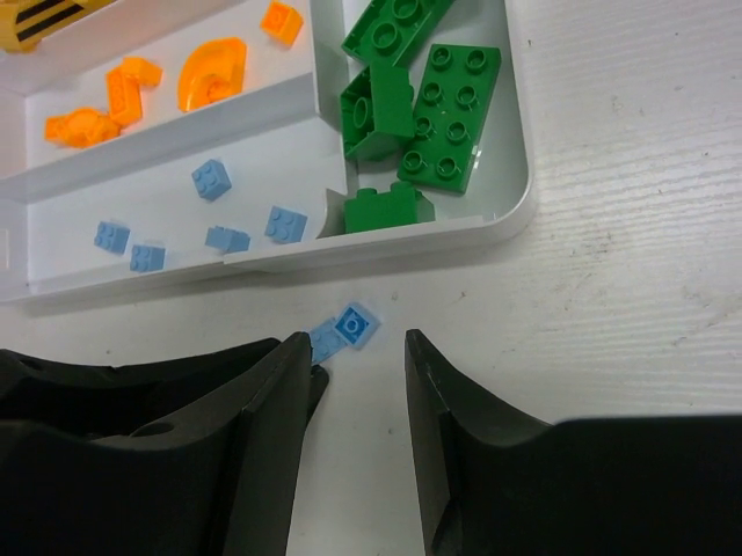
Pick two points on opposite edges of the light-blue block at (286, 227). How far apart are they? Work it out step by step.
Actual span ~ 1.9 cm
Edges: (267, 221), (303, 232)
Span in the image = sqrt((303 - 267)**2 + (232 - 221)**2) = 38 px
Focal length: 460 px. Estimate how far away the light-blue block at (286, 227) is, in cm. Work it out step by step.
Depth = focal length * actual span / span in the image = 460 * 1.9 / 38 = 23.0 cm
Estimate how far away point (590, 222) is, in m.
0.19
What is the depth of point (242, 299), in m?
0.25
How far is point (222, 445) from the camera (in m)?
0.07
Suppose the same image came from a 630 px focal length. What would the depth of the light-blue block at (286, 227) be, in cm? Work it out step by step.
Depth = focal length * actual span / span in the image = 630 * 1.9 / 38 = 31.5 cm
